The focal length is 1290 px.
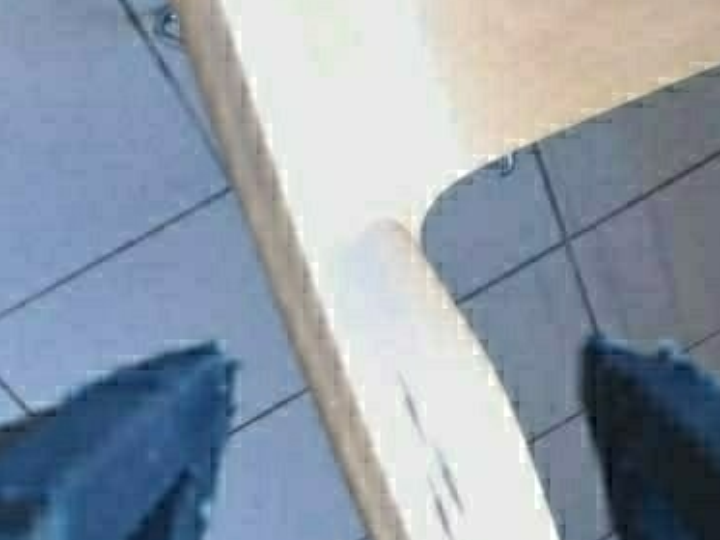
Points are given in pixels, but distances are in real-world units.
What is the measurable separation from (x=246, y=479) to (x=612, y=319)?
445mm

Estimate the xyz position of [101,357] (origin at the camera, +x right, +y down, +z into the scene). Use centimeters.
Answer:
(-24.4, 8.4, 122.8)

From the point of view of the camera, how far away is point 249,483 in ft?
4.60

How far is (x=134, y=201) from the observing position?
3.740 ft

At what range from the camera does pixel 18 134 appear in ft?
3.50

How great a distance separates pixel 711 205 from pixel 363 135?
0.83 metres

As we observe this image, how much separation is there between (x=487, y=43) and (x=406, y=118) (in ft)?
0.19

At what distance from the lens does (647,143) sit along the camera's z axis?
50.49 inches

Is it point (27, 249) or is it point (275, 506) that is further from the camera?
point (275, 506)

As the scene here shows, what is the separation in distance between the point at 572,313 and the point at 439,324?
900mm

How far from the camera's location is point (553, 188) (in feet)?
4.20

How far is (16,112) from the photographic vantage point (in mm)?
1053

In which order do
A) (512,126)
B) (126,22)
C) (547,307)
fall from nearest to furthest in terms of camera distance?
(512,126)
(126,22)
(547,307)

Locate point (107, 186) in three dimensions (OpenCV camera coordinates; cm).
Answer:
(-21.7, -7.2, 112.2)

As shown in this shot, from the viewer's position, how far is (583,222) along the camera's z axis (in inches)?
52.06

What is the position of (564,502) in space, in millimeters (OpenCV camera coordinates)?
(263, 299, 1627)

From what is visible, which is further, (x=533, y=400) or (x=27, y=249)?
(x=533, y=400)

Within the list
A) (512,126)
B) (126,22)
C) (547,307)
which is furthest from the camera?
(547,307)

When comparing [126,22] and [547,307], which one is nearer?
[126,22]

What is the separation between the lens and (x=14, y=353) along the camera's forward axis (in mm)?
1193

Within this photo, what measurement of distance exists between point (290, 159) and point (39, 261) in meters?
0.98

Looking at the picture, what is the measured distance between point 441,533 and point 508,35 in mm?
413

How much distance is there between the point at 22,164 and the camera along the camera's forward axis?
1.08 m
